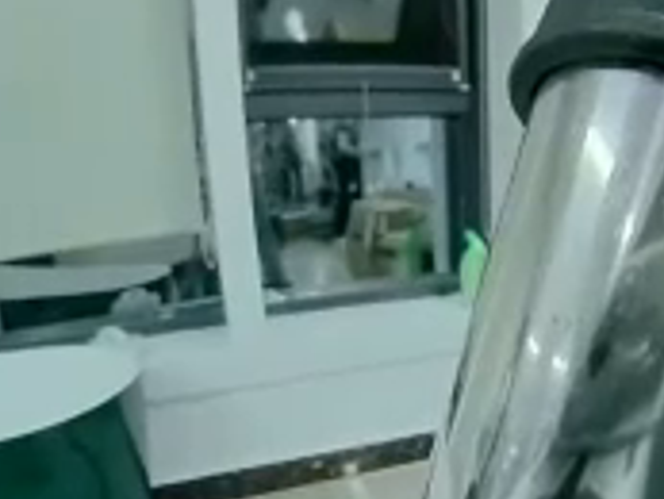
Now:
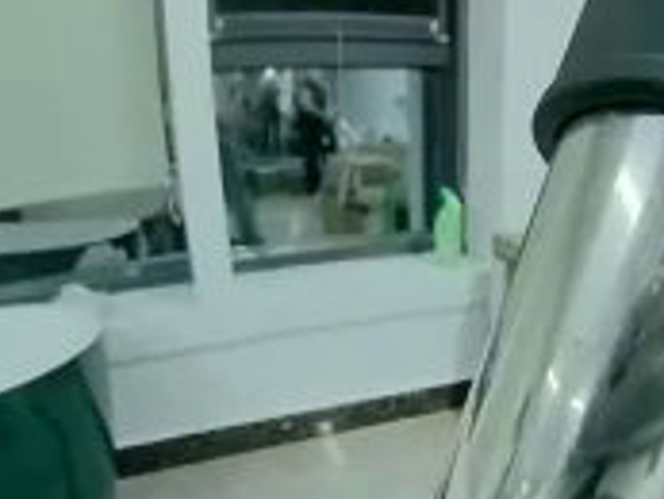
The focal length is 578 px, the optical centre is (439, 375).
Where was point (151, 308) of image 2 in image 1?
[186, 350]
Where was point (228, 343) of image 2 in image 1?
[260, 384]
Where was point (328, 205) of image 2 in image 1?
[354, 249]
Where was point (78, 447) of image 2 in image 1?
[116, 484]
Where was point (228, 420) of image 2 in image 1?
[259, 459]
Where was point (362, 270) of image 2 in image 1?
[389, 312]
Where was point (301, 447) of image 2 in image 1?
[329, 486]
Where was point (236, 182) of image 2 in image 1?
[265, 227]
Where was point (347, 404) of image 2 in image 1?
[375, 444]
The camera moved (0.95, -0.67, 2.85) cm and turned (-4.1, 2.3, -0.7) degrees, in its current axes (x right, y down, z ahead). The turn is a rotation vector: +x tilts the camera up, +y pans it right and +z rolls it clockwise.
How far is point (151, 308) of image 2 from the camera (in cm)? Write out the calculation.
In image 1: (186, 350)
Lens distortion: too large to triangulate
Depth by eye ≈ 136.8 cm
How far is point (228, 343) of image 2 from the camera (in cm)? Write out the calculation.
In image 1: (260, 384)
Lens distortion: too large to triangulate
Depth by eye ≈ 141.0 cm
